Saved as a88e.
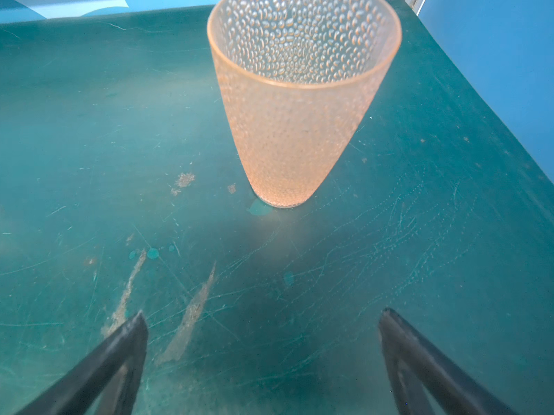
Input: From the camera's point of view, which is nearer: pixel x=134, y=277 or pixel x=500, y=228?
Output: I'd say pixel x=134, y=277.
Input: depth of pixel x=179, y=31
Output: The depth is 27.9 cm.
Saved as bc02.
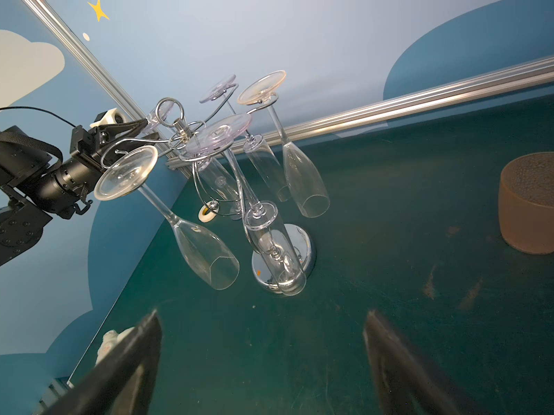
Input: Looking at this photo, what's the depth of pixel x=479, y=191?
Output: About 42.9 cm from the camera.
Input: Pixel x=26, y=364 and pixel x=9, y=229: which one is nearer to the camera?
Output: The nearer one is pixel x=9, y=229.
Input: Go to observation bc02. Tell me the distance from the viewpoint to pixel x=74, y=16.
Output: About 58.0 cm from the camera.
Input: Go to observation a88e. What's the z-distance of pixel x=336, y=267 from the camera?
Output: 17.2 cm or so.
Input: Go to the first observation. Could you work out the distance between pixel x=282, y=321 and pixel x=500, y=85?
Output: About 33.2 cm.
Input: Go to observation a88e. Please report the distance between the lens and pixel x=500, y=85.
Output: It's about 27.0 cm away.
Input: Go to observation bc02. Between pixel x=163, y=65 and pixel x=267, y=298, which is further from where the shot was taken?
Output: Pixel x=163, y=65, it's more distant.
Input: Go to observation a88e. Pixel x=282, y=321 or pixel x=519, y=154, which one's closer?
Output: Pixel x=282, y=321.
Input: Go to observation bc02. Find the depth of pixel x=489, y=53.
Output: 45.8 cm or so.
